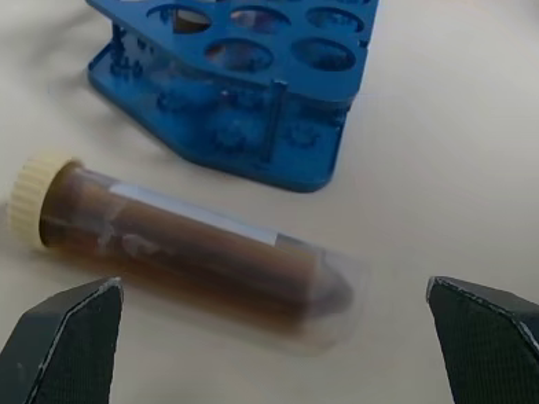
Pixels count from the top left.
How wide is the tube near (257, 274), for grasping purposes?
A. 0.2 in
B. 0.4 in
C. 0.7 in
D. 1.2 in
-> D
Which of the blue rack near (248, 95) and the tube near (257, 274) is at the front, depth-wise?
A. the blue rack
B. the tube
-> B
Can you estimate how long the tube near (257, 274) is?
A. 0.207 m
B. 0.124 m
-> B
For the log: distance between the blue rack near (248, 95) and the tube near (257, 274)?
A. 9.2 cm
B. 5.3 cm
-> A
